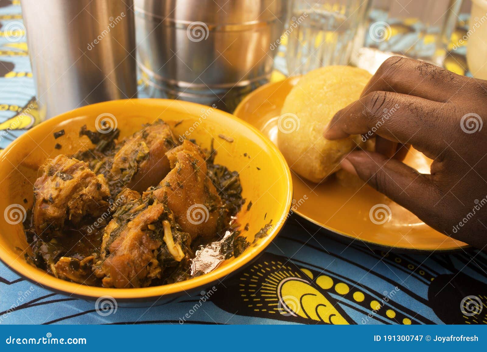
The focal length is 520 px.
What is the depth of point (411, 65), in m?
0.355
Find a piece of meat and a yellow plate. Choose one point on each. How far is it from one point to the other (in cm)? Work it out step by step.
Piece of meat: at (192, 193), depth ≈ 32.9 cm
Yellow plate: at (341, 197), depth ≈ 40.0 cm
Offset across the image ≈ 10.7 cm
Depth offset = 40.0 - 32.9 = 7.1 cm
Distance = √(offset across the image² + depth offset²) = √(10.7² + 7.1²) = 12.8 cm
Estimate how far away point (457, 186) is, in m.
0.329
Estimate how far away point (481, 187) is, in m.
0.325
